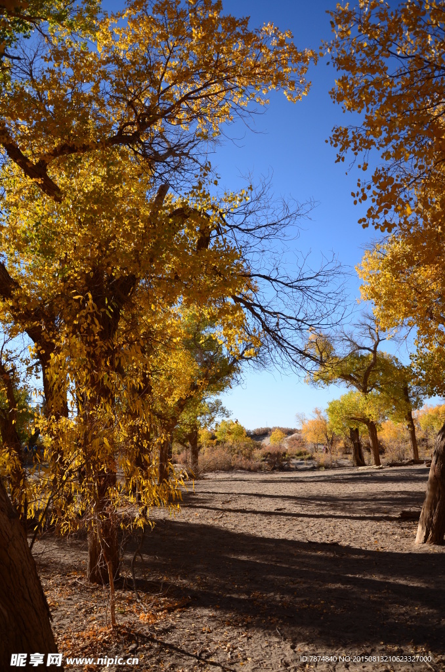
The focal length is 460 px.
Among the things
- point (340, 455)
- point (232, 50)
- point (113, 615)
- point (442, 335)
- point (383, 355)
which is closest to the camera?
point (113, 615)

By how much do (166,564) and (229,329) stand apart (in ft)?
12.6

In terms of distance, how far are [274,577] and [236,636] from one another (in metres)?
1.87

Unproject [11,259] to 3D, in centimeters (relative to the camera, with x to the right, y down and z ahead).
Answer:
(-348, -126, 751)

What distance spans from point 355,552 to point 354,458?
23.2 metres

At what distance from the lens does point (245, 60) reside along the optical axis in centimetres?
675

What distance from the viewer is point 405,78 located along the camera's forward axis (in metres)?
4.43

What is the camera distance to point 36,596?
9.86 feet

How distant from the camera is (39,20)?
19.6 feet

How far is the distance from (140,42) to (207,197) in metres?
2.58

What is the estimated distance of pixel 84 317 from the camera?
18.1 ft

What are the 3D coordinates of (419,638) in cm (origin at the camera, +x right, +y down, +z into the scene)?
(177, 273, 411)

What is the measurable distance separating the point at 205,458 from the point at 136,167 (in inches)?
902

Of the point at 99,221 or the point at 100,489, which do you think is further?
the point at 99,221

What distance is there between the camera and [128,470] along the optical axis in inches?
165

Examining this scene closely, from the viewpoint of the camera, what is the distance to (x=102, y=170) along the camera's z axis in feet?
22.2

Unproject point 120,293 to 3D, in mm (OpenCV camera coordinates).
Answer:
(-1380, -572, 6160)

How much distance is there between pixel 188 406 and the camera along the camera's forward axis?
15.5 meters

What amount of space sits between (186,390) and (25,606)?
1057 centimetres

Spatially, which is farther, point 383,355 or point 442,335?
point 383,355

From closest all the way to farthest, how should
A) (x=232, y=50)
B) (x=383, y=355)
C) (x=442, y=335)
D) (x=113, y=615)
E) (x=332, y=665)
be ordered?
(x=332, y=665) → (x=113, y=615) → (x=232, y=50) → (x=442, y=335) → (x=383, y=355)

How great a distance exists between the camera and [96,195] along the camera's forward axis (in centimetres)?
586

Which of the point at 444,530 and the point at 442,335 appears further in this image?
the point at 442,335
